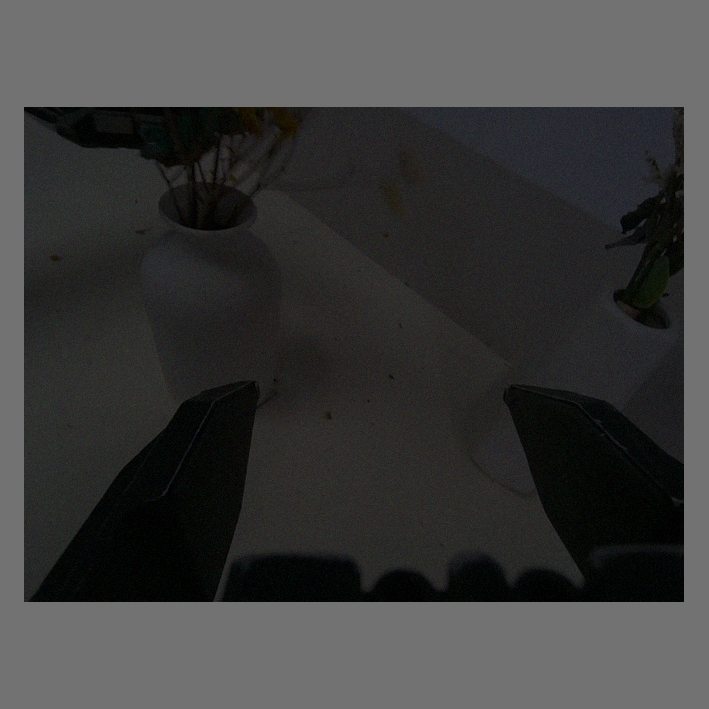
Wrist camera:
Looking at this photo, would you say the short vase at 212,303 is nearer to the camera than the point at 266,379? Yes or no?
yes
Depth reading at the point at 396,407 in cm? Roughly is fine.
32 centimeters
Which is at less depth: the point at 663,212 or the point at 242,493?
the point at 242,493
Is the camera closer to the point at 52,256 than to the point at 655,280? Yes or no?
no
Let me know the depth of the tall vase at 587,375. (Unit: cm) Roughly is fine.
22 centimeters
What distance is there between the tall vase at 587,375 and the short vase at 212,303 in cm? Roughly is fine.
20 centimeters
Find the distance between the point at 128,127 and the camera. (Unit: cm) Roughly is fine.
16 centimeters
